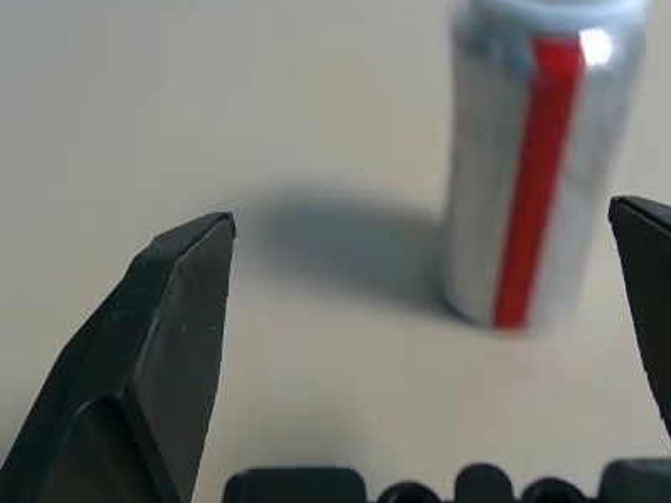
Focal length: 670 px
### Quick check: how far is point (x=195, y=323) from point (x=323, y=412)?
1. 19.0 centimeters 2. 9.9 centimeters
2

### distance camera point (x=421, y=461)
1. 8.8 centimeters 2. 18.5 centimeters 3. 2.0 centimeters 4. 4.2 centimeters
2

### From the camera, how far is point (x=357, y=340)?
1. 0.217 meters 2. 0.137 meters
1

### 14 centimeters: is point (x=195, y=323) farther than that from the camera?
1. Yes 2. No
2

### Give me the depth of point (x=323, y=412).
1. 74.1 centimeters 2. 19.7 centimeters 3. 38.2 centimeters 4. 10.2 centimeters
2

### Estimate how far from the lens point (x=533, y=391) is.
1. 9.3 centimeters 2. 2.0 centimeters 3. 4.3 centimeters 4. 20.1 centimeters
4

